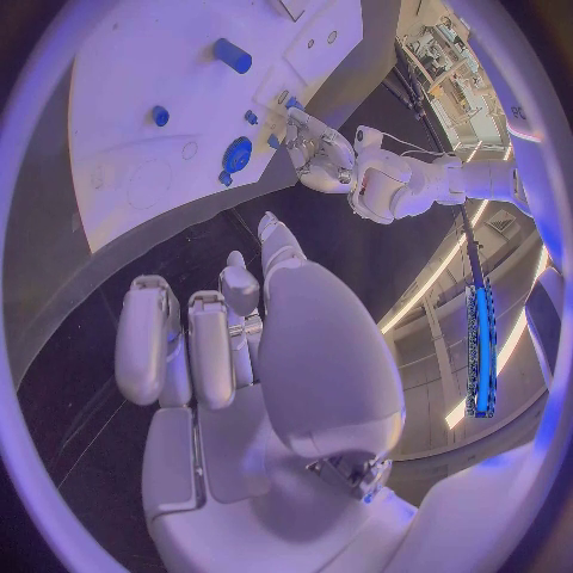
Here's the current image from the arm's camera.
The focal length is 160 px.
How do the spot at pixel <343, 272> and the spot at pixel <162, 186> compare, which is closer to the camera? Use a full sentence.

Of the spot at pixel <343, 272> and the spot at pixel <162, 186>, nearest the camera position is the spot at pixel <162, 186>.

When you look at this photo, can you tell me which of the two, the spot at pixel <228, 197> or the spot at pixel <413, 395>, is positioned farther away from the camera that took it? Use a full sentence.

As for the spot at pixel <228, 197> and the spot at pixel <413, 395>, the farther away is the spot at pixel <413, 395>.

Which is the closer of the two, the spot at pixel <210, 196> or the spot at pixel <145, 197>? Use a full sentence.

In the comparison between the spot at pixel <210, 196> and the spot at pixel <145, 197>, the closer to the camera is the spot at pixel <145, 197>.

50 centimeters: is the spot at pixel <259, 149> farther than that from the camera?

no

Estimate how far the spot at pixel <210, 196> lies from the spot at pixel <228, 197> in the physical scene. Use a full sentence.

The estimated distance from the spot at pixel <210, 196> to the spot at pixel <228, 197> is 7.7 centimeters.

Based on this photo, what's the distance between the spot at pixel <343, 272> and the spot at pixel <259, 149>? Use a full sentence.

The spot at pixel <343, 272> and the spot at pixel <259, 149> are 94.6 centimeters apart.

